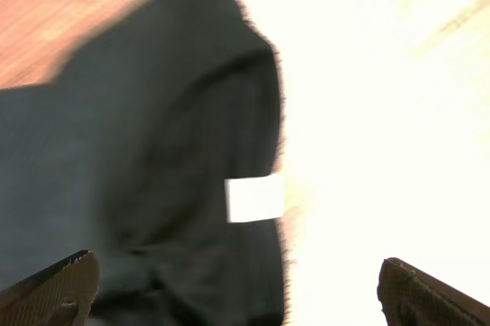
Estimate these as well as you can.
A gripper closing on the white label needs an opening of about 40 mm.
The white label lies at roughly 208 mm from the camera.
